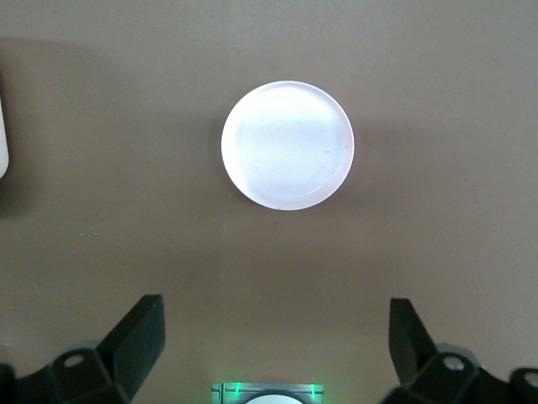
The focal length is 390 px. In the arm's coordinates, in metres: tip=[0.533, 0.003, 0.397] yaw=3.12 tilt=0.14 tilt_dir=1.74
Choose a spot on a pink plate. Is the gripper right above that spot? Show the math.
Pink plate: at (287, 145)
Spot straight below the gripper: (287, 140)
Gap right in the picture ≈ 0.000 m
Gap up in the picture ≈ -0.008 m
Picture right, in the arm's axes = (cos(yaw), sin(yaw)) = (cos(3.12), sin(3.12)) = (-1.000, 0.022)
Picture up, in the arm's axes = (-sin(yaw), cos(yaw)) = (-0.022, -1.000)
Move = gap right × picture right + gap up × picture up = 0.000 × (-1.000, 0.022) + (-0.008) × (-0.022, -1.000) = (0.000, 0.008) m
New position = tip + move = (0.533, 0.003) + (0.000, 0.008) = (0.533, 0.011) m
Length of the move = √(0.000² + 0.008²) = 0.008 m
Lined up (within 0.02 m)? 0.008 < 0.02, so yes
